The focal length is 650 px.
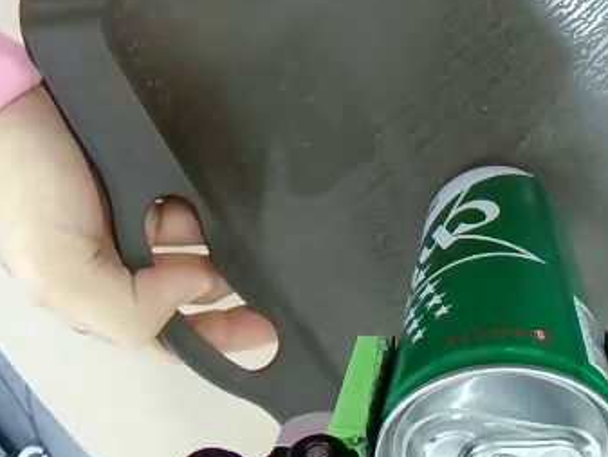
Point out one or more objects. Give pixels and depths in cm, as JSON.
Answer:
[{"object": "green can", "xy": [493, 327], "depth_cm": 11.9}, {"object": "tray", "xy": [580, 0], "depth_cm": 20.0}]

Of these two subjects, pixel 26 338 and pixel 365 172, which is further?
pixel 26 338

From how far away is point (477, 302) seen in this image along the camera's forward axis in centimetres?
13.1

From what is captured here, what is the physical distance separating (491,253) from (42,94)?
0.16 metres

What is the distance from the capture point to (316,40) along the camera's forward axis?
0.747 feet

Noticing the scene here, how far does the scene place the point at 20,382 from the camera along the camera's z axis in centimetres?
200.6

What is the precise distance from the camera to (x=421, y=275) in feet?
0.55

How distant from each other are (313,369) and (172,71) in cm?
14.2

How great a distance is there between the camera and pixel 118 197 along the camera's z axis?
0.24 m

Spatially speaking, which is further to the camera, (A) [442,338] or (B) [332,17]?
(B) [332,17]

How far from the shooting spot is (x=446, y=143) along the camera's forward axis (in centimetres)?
23.4

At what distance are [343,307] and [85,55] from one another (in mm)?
147

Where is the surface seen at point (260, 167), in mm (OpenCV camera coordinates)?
(-17, -24, 255)

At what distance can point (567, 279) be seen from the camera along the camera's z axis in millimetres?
146

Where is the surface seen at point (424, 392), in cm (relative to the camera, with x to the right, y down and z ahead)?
(2.0, 2.9, 11.0)

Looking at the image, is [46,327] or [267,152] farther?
[46,327]

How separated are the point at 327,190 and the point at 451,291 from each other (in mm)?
118

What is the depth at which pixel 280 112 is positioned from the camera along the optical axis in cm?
24.3
